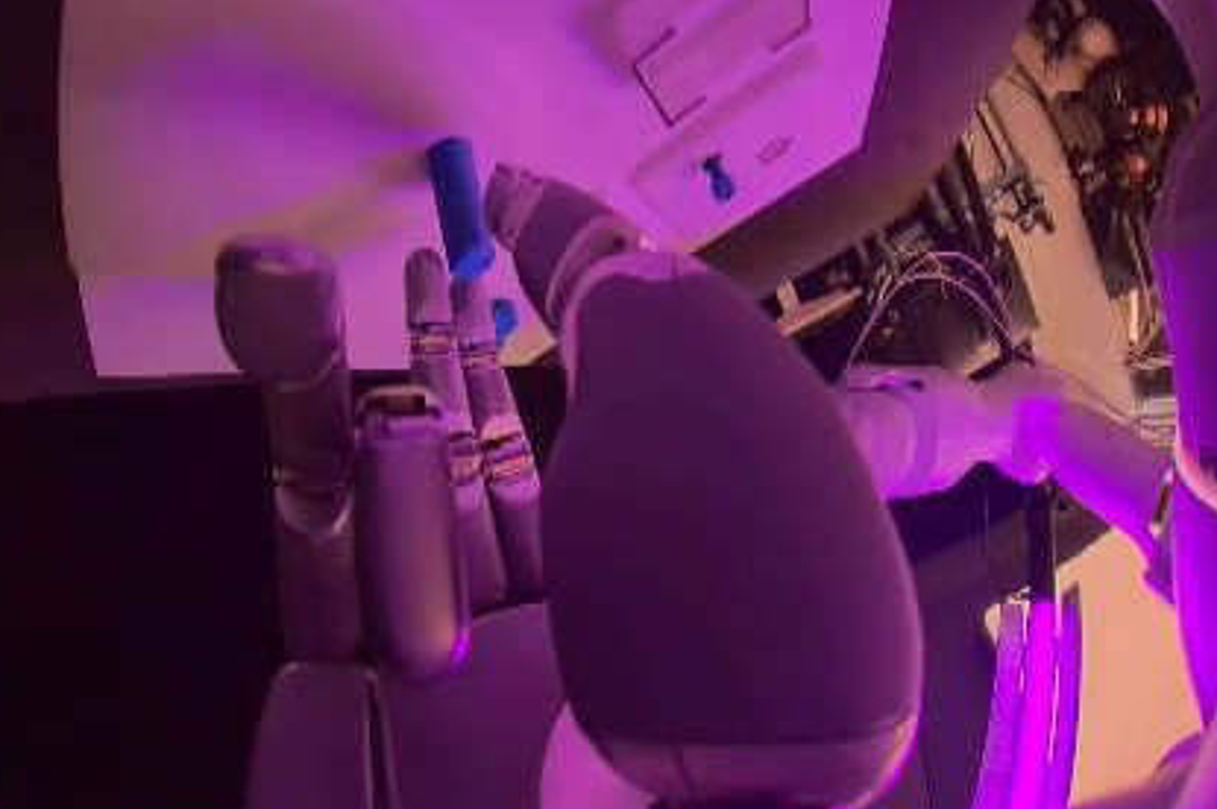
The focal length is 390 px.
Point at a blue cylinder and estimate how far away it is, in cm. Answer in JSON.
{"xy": [470, 250], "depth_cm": 11.8}
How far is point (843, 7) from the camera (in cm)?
13.3
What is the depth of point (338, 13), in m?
0.076
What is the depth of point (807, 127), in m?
0.218
